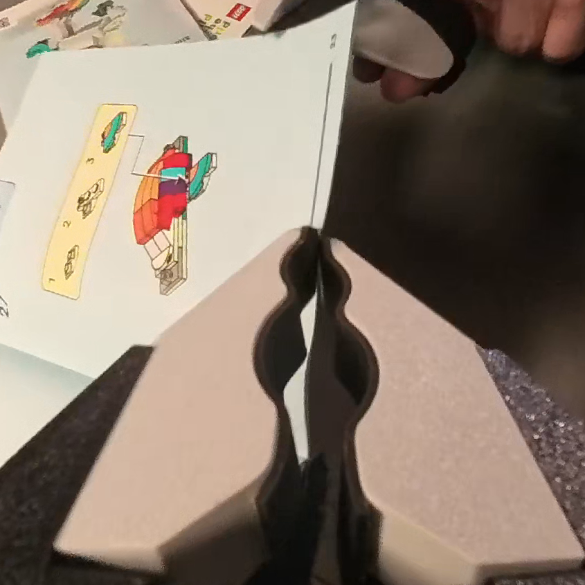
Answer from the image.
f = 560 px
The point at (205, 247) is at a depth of 6.7 inches.
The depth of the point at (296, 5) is 7.0 inches.
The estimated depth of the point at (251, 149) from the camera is 6.6 inches.
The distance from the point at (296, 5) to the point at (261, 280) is 4.3 inches.
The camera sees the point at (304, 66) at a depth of 6.5 inches.
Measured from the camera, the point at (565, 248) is 8.6 inches away.
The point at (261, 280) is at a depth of 4.5 inches.
